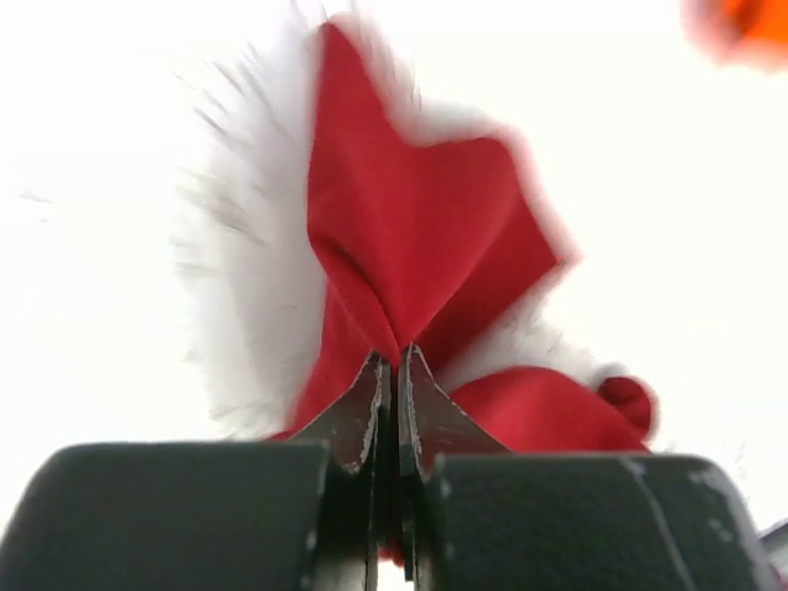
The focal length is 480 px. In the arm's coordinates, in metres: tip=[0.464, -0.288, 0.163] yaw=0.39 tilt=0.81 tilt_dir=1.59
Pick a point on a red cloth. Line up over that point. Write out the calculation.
Red cloth: at (427, 239)
Where the gripper would land: (312, 297)
Offset right in the image ≈ 0.045 m
Offset up in the image ≈ 0.033 m
Image right, in the arm's axes = (cos(yaw), sin(yaw)) = (cos(0.39), sin(0.39)) = (0.925, 0.380)
Image up, in the arm's axes = (-sin(yaw), cos(yaw)) = (-0.380, 0.925)
Move = offset right × image right + offset up × image up = 0.045 × (0.925, 0.380) + 0.033 × (-0.380, 0.925) = (0.029, 0.048) m
Goal = tip + move = (0.464, -0.288) + (0.029, 0.048) = (0.493, -0.240) m
Distance to move = √(0.029² + 0.048²) = 0.056 m
Already lined up (within 0.02 m)? 0.056 ≥ 0.02, so no
